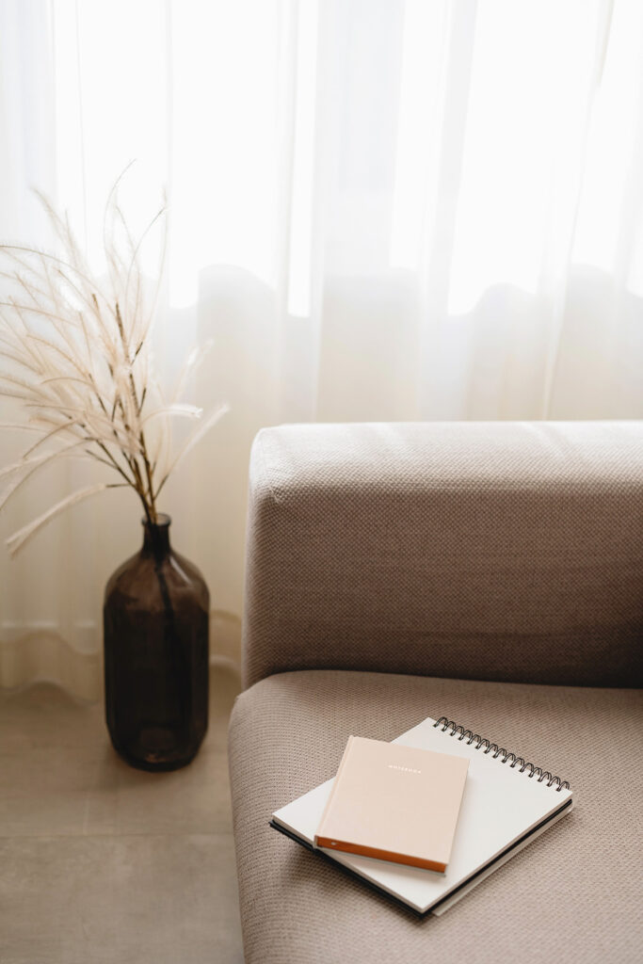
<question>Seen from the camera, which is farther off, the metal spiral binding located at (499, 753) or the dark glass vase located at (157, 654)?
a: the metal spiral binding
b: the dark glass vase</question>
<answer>b: the dark glass vase</answer>
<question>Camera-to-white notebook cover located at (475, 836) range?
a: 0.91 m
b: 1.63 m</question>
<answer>b: 1.63 m</answer>
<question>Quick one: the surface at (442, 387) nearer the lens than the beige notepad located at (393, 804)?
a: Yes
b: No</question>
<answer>b: No</answer>
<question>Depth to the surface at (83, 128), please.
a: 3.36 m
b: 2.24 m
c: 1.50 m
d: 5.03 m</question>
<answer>b: 2.24 m</answer>
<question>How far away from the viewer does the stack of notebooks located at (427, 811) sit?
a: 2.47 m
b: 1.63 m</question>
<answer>b: 1.63 m</answer>
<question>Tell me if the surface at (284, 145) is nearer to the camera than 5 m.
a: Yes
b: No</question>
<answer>a: Yes</answer>
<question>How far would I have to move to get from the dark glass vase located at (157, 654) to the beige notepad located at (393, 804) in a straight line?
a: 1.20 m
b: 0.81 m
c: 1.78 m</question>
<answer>b: 0.81 m</answer>
